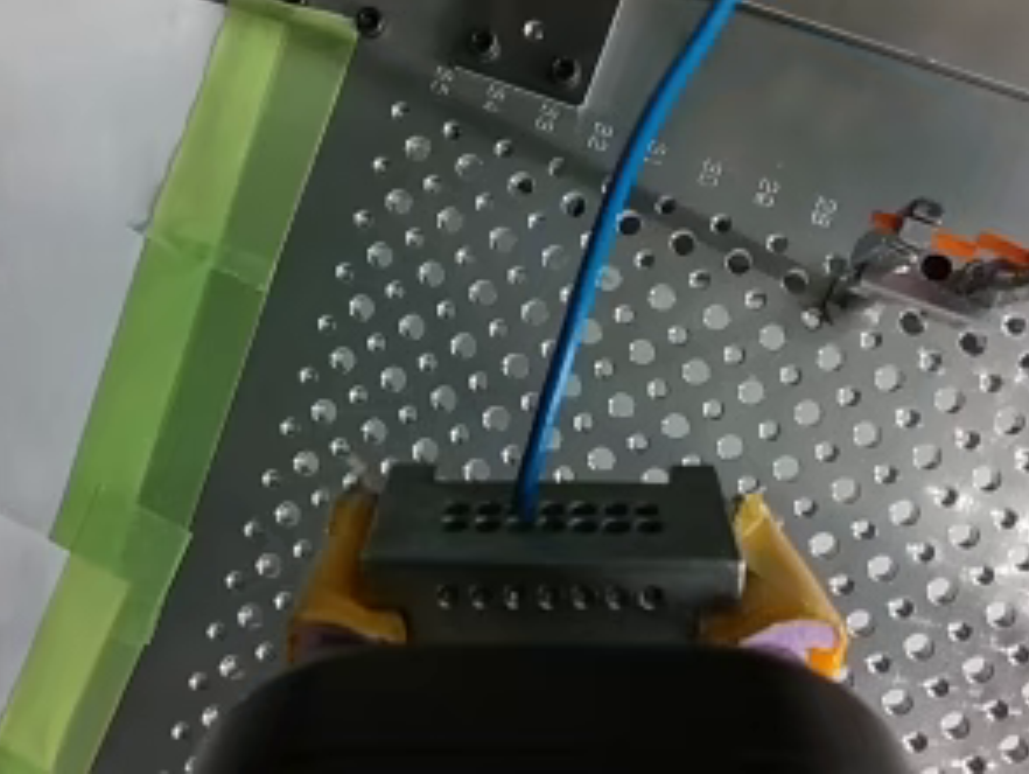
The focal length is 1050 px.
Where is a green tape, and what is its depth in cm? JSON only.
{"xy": [281, 50], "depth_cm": 38.0}
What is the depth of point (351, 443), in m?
0.379
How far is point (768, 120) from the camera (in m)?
0.356
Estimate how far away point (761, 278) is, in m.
0.358
